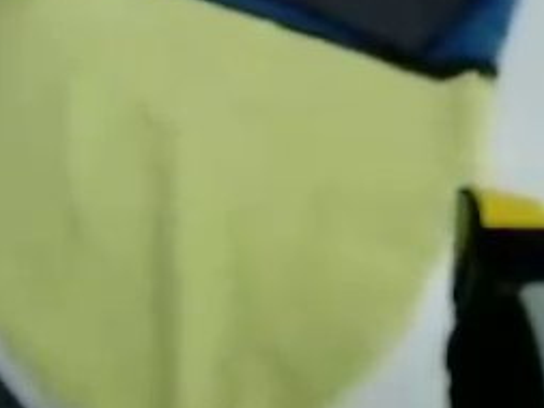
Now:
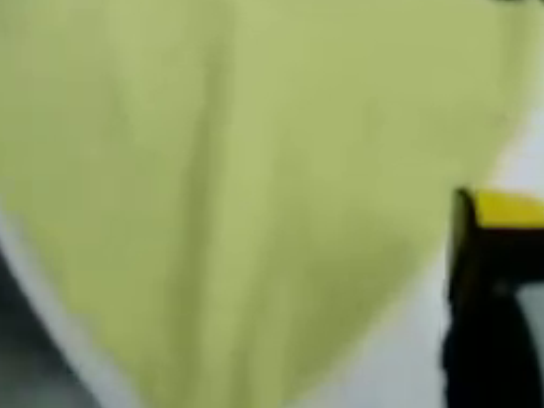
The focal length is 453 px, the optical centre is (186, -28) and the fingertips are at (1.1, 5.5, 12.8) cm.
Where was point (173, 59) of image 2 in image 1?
[122, 187]
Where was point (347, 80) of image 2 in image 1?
[289, 192]
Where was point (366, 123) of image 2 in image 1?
[311, 233]
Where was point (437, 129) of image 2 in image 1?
[380, 231]
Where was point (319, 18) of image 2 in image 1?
[257, 130]
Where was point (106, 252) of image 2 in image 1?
[82, 357]
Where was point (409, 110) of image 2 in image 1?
[351, 215]
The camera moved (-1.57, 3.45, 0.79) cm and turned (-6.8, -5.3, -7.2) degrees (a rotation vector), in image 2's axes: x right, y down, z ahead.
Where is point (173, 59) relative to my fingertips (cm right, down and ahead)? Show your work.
Same point in image 1: (122, 187)
Lens distortion: too large to triangulate
Depth by eye ≈ 20.3 cm
Right of the camera = (x - centre x) × depth / focal length = (173 - 186) × 20.3 / 453 = -0.6 cm
Down from the camera = (y - centre y) × depth / focal length = (59 - (-28)) × 20.3 / 453 = 3.9 cm
From the fingertips = (right, down, depth) - fingertips = (-0.6, 3.9, 20.3) - (1.1, 5.5, 12.8) = (-1.7, -1.6, 7.5) cm
Between the fingers? no
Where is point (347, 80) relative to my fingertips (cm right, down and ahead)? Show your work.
Same point in image 1: (289, 192)
Lens distortion: too large to triangulate
Depth by eye ≈ 17.2 cm
Right of the camera ≈ 6.5 cm
Down from the camera ≈ 4.4 cm
From the fingertips = (right, down, depth) - fingertips = (6.5, 4.4, 17.2) - (1.1, 5.5, 12.8) = (5.4, -1.1, 4.4) cm
Between the fingers? no
